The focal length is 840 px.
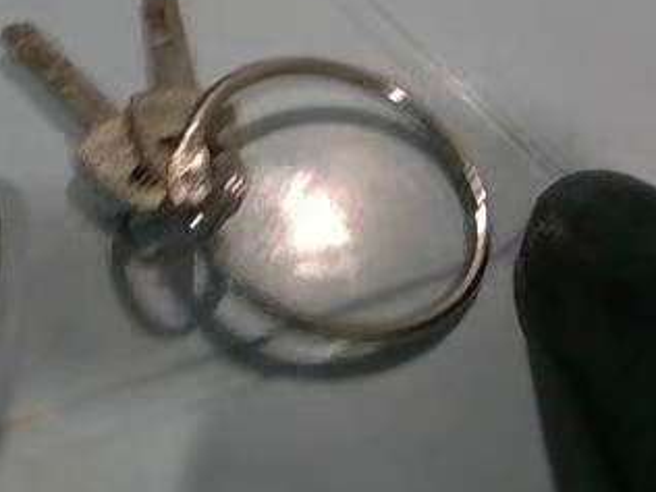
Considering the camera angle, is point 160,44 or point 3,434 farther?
point 160,44

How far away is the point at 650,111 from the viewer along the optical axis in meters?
0.133

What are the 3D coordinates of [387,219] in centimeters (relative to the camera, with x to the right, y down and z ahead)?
(0.7, -0.4, 11.5)

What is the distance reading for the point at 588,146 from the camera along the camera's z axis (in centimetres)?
12.6

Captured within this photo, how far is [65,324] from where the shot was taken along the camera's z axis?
0.101 m

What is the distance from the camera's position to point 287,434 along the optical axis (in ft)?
0.322

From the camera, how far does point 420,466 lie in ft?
0.320

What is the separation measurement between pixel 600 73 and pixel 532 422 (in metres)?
0.060

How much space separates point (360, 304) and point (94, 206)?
0.122ft

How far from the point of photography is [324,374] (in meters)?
0.103

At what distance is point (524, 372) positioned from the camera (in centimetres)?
10.6

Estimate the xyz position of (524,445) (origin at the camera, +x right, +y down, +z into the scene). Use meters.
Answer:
(0.021, 0.022, 0.101)

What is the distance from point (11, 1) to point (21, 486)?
0.258 ft

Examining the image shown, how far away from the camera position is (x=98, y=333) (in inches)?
3.98

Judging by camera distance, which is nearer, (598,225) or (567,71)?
(598,225)

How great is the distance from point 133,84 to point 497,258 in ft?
0.187

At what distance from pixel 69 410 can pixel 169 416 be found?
1.1 cm

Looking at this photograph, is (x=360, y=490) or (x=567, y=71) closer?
(x=360, y=490)

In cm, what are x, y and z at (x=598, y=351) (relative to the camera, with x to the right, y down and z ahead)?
(2.7, 1.0, 9.2)

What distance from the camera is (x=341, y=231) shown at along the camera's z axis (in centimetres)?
11.3

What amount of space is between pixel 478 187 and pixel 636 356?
3.9 centimetres
